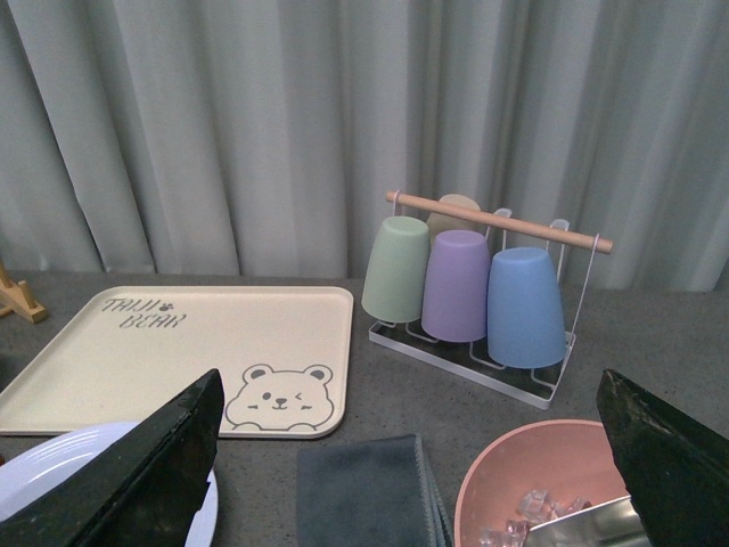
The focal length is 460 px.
**Swinging the camera left or right would put the plate seen at (41, 467) farther from the centre of view. Which is it?
[A] right [B] left**
[A]

**Would the centre of the photo get closer to the plate seen at (41, 467) if the plate seen at (41, 467) were nudged slightly leftward?
[A] no [B] yes**
[A]

